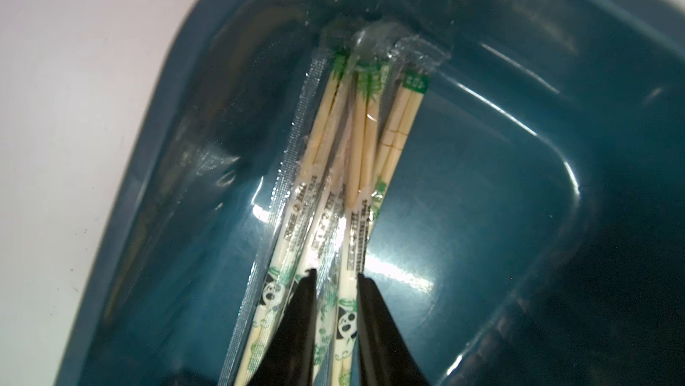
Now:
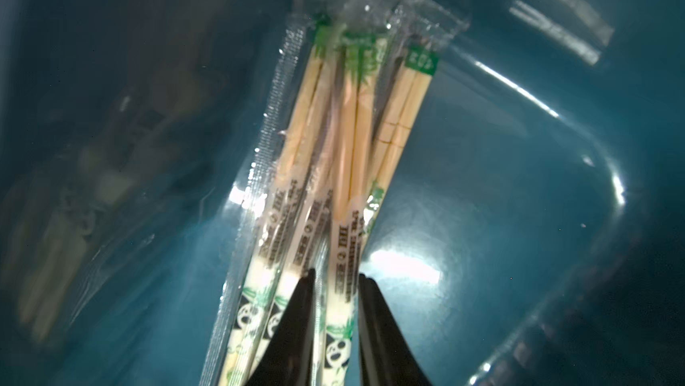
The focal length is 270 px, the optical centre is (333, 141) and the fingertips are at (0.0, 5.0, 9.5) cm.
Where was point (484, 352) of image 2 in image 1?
[472, 328]
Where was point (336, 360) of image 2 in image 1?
[346, 331]
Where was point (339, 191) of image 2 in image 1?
[351, 184]
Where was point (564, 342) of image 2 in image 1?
[537, 314]
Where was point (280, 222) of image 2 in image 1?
[302, 210]
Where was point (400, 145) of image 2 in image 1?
[399, 148]
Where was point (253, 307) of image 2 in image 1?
[277, 285]
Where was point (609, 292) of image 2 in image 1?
[571, 269]
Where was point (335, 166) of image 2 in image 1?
[347, 163]
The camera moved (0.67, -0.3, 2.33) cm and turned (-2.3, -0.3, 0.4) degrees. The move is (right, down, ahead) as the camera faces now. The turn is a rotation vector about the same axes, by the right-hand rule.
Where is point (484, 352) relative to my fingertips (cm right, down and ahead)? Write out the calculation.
In image 1: (472, 328)
Lens distortion: small
Without the rotation = (472, 328) rotated by (2.3, 0.3, -0.4) degrees = (471, 312)
Disparity in y = 312 - 352 = -40 px
Pixels from centre = 312 - 141 = 171 px
Depth = (focal length × move down - pixels from centre × move ahead) / disparity = (270 × (-0.3) - 171 × 2.33) / (-40) = (-81 - 398.43) / (-40) = -479.43 / (-40) = 12.0 cm
Right of the camera ≈ 6.8 cm
Down from the camera ≈ 8.8 cm
From the fingertips = (right, down, depth) - fingertips = (6.8, 8.8, 12.0) - (0.0, 5.0, 9.5) = (6.8, 3.8, 2.5) cm
Would the fingertips close on that exact spot? no
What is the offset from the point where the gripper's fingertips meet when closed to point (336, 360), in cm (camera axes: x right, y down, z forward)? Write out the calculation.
In image 1: (346, 331)
Lens distortion: small
Without the rotation = (346, 331) rotated by (2.3, 0.3, -0.4) degrees = (348, 315)
Disparity in y = 315 - 360 = -45 px
Pixels from centre = 315 - 141 = 174 px
Depth = (focal length × move down - pixels from centre × move ahead) / disparity = (270 × (-0.3) - 174 × 2.33) / (-45) = (-81 - 405.42) / (-45) = -486.42 / (-45) = 10.8 cm
Right of the camera ≈ 0.1 cm
Down from the camera ≈ 8.2 cm
From the fingertips = (right, down, depth) - fingertips = (0.1, 8.2, 10.8) - (0.0, 5.0, 9.5) = (0.1, 3.2, 1.3) cm
Would the fingertips close on that exact spot? no
